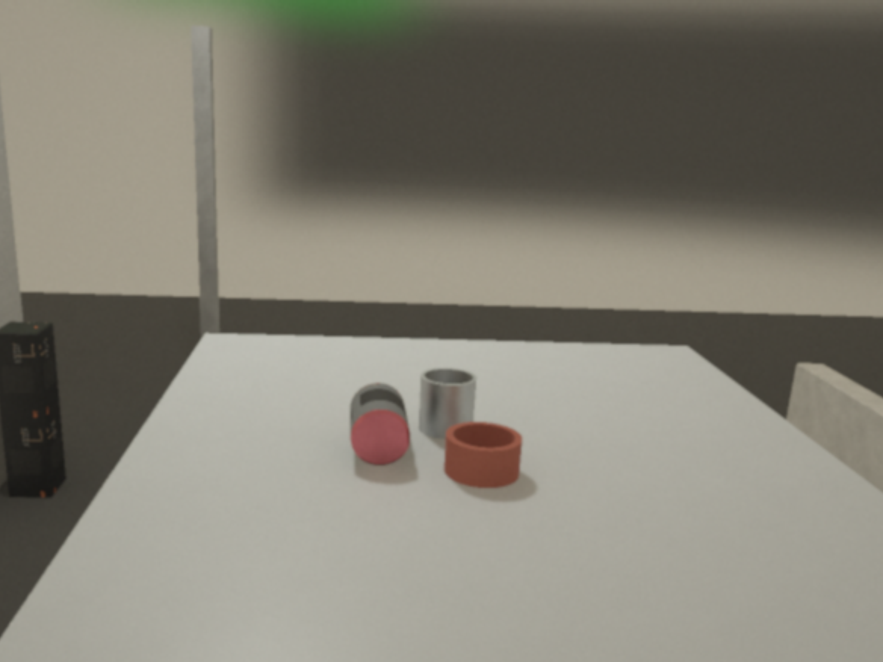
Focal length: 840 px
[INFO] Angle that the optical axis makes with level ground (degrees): 15°
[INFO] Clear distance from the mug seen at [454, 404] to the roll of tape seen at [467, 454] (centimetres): 5.8 centimetres
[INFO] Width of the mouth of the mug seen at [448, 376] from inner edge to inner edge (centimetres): 6.7 centimetres
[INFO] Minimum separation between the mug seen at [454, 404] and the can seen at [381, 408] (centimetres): 2.6 centimetres
